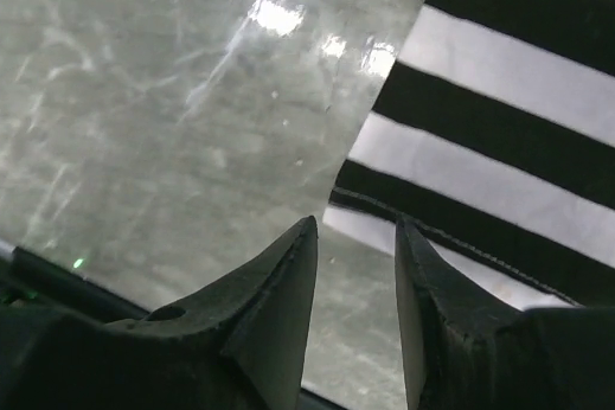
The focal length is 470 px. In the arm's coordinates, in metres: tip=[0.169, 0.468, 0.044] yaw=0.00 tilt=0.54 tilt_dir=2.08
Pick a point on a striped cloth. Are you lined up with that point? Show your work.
Striped cloth: pixel (552, 130)
Where the gripper would land: (377, 195)
Error right in the picture ≈ 0.057 m
Error up in the picture ≈ 0.030 m
Picture right, in the arm's axes = (cos(yaw), sin(yaw)) = (cos(0.00), sin(0.00)) = (1.000, 0.000)
Picture up, in the arm's axes = (-sin(yaw), cos(yaw)) = (0.000, 1.000)
Move = error right × picture right + error up × picture up = 0.057 × (1.000, 0.000) + 0.030 × (0.000, 1.000) = (0.057, 0.030) m
Goal = tip + move = (0.169, 0.468) + (0.057, 0.030) = (0.226, 0.498) m
Length of the move = √(0.057² + 0.030²) = 0.064 m
Lined up (within 0.02 m)? 0.064 ≥ 0.02, so no
